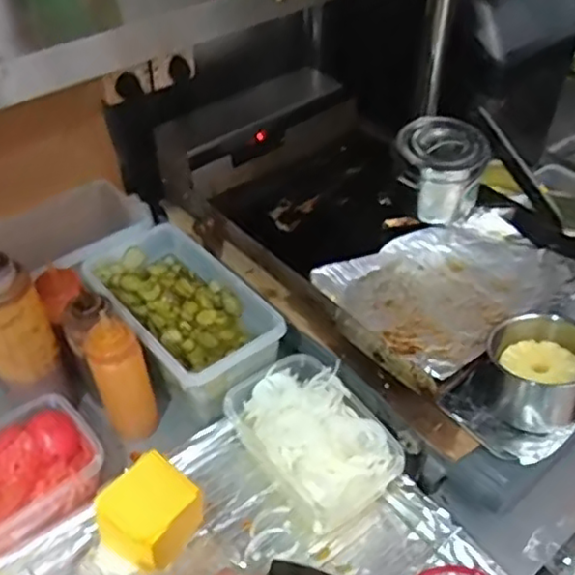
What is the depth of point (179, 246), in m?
0.830
